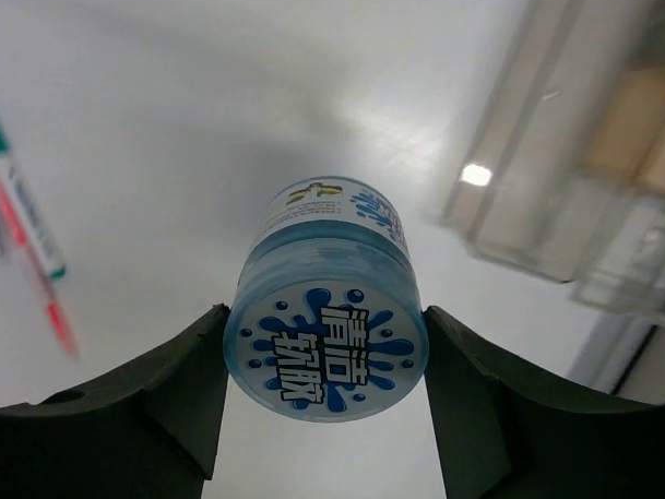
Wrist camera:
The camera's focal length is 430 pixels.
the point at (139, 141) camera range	292 mm.
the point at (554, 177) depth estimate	312 mm.
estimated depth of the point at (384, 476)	396 mm.
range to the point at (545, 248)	330 mm.
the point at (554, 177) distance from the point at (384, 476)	300 mm.
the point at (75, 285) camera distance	323 mm.
